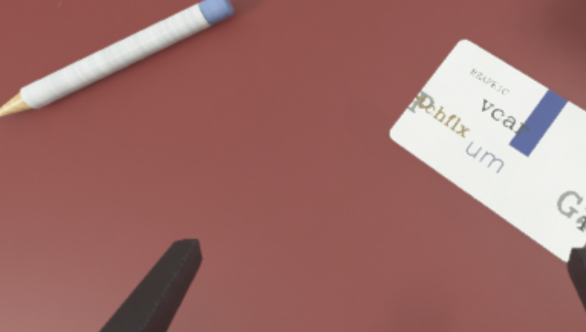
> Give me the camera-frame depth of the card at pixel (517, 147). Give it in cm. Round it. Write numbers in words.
seventeen centimetres
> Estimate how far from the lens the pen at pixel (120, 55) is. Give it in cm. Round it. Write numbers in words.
twenty-three centimetres
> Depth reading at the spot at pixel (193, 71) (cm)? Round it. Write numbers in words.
twenty-three centimetres
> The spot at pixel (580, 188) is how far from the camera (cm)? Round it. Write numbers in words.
sixteen centimetres
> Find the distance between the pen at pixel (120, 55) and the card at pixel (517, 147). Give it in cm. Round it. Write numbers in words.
eighteen centimetres
